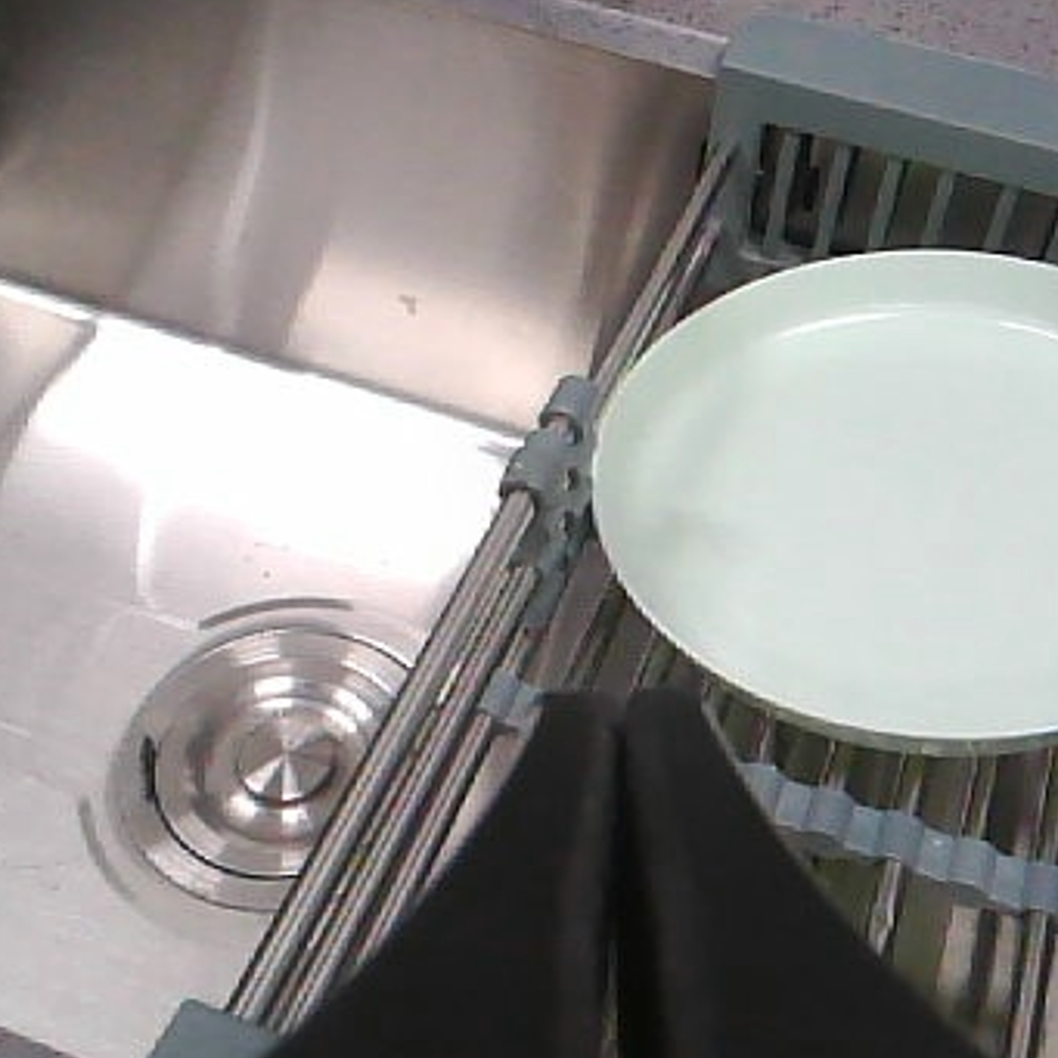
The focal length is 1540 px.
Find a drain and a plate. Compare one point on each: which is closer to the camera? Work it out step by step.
Drain: pixel (243, 746), depth: about 52.8 cm
Plate: pixel (954, 501), depth: about 42.1 cm
Comparison: 42.1 < 52.8
Closer to the camera: plate
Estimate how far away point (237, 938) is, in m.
0.479
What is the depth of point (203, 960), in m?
0.473
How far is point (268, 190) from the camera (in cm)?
58.5
